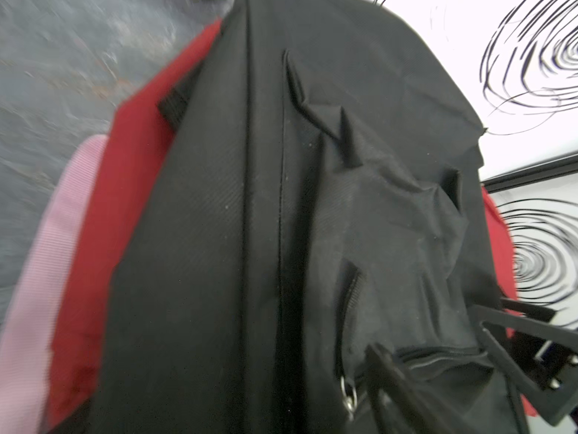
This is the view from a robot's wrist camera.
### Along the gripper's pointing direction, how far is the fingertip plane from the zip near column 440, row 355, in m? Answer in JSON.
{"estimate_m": 0.047}

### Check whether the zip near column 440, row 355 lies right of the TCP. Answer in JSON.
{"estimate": true}

